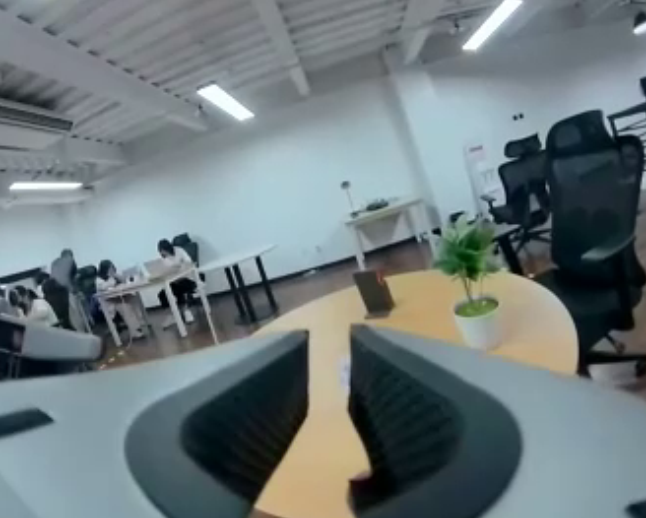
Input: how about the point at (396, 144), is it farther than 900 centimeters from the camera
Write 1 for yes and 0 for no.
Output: 0
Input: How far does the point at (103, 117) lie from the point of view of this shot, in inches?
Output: It's about 122.6 inches away.
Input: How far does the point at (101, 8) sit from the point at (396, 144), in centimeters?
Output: It's about 396.2 centimeters.
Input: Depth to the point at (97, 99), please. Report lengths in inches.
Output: Depth: 103.7 inches.
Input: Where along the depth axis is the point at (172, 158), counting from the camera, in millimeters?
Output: It's roughly 4390 millimeters from the lens.
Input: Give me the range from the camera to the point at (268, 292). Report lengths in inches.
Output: 147.6 inches.
